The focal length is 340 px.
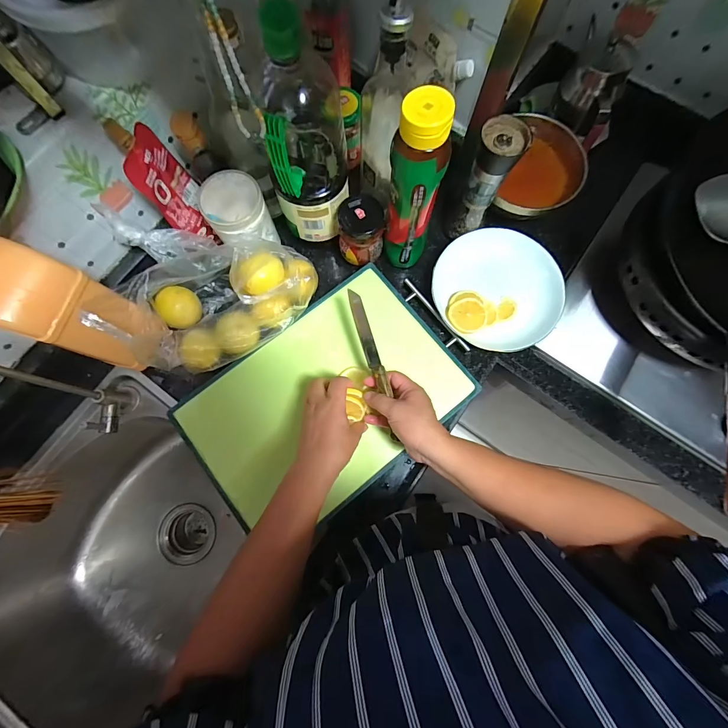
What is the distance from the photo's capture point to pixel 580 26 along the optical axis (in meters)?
0.566

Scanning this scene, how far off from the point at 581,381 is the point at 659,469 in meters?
0.160

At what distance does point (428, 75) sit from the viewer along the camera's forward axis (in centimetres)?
49.8

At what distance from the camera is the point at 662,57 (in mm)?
543

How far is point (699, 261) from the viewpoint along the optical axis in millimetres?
455

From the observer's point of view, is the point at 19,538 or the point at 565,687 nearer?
the point at 565,687

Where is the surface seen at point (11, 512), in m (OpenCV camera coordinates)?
(-0.353, 0.148, 0.337)

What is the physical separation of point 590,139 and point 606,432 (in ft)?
1.495

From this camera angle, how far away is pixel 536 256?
51.8cm

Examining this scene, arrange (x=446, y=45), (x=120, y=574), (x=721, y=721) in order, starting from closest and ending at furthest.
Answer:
(x=721, y=721), (x=446, y=45), (x=120, y=574)

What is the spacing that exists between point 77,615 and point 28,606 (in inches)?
3.06

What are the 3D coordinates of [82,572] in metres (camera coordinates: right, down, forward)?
(-0.516, 0.383, 0.616)

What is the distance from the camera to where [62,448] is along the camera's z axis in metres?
0.506

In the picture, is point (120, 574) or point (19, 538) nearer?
point (19, 538)

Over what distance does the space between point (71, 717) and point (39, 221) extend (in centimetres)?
70.2

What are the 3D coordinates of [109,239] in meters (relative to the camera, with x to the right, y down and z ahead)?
(-0.358, -0.175, 0.473)

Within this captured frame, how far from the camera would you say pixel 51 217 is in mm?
400

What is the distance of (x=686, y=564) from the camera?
0.802 ft

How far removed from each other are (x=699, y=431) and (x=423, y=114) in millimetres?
561

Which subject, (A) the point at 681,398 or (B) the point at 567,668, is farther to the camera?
(A) the point at 681,398

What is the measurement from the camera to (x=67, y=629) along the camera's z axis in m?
0.557

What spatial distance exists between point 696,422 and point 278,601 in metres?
0.599

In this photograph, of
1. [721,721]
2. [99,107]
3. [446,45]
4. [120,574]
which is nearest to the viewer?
[721,721]
